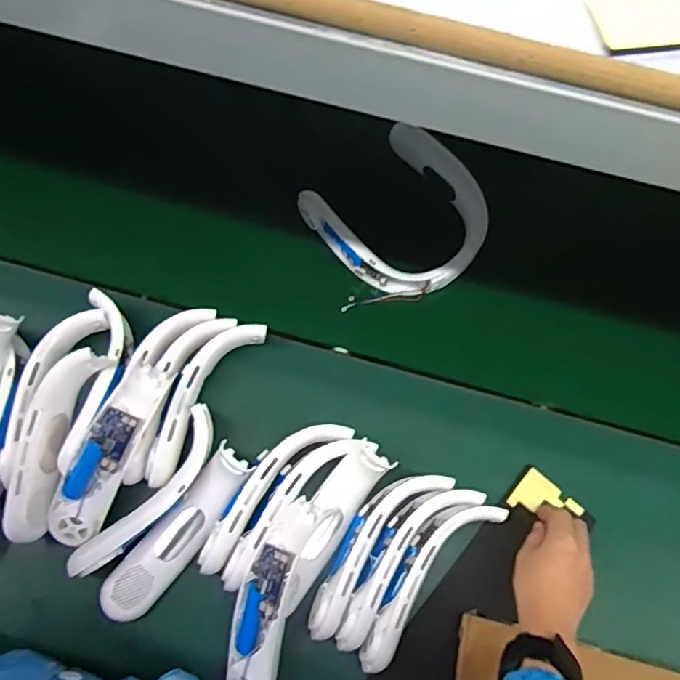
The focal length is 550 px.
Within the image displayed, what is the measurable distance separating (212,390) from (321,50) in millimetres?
444

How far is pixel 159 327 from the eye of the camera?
23.51 inches

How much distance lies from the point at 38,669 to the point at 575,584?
45.8 centimetres

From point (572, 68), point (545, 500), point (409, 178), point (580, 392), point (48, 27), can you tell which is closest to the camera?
point (572, 68)

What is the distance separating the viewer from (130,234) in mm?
873

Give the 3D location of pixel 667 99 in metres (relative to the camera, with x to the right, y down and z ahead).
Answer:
(0.135, -0.099, 0.229)

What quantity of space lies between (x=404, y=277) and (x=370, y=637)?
38.1 centimetres

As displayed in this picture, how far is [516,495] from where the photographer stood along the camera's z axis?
602mm

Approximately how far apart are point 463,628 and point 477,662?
0.106 feet

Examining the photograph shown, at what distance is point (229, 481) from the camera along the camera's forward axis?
0.558 meters

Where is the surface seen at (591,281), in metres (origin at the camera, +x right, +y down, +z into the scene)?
(0.370, -0.086, 0.813)

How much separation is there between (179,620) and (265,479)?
0.197 m

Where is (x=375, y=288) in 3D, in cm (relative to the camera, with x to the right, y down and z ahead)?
(4.5, -6.5, 69.8)

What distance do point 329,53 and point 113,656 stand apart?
60.5 centimetres

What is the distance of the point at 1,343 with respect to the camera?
1.829 ft

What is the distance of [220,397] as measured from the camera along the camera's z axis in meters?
0.630

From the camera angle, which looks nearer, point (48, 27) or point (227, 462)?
point (48, 27)

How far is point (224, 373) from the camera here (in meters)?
0.632

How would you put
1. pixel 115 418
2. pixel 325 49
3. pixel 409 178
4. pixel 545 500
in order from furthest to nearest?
1. pixel 409 178
2. pixel 545 500
3. pixel 115 418
4. pixel 325 49

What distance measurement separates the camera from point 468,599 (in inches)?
21.96

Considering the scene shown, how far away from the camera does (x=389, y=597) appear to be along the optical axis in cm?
54.3

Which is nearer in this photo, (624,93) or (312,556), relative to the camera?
(624,93)
